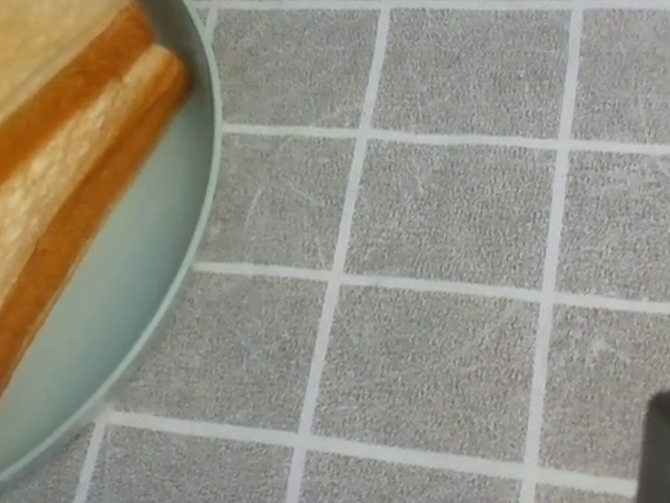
Query: Let me know the depth of the spot at (564, 124). I need it in m.
Result: 0.282 metres.
Query: What's the camera's distance to the spot at (309, 225), in m?
Result: 0.283 metres.
Query: Give the depth of the spot at (389, 192) relative to the camera. I need it in m.
Result: 0.283 metres.
Query: Range to the spot at (234, 470), in m?
Result: 0.260 metres.
Query: What is the direct line distance between the spot at (309, 225) and the spot at (389, 192), in m?
Result: 0.021 metres.
Query: Say the depth of the spot at (165, 393). I need it in m.
Result: 0.271 metres.
Query: What is the depth value of the spot at (380, 201), in m?
Result: 0.282 metres.
Query: Give the 3D distance separating the spot at (203, 247) and the spot at (380, 201). I need it in m.
Result: 0.045 metres.
